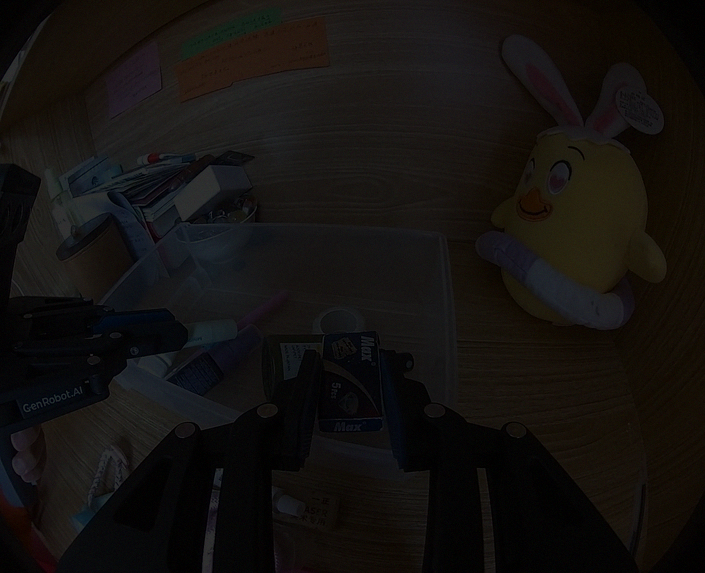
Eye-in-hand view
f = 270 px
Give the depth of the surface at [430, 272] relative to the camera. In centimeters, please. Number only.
20.7
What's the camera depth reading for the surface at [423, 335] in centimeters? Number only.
21.3
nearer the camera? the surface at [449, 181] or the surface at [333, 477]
surface at [333, 477]
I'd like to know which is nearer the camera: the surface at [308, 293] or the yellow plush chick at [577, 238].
yellow plush chick at [577, 238]
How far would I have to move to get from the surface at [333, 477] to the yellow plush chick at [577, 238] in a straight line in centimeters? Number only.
22.2
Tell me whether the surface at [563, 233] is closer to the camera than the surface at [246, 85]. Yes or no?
Yes
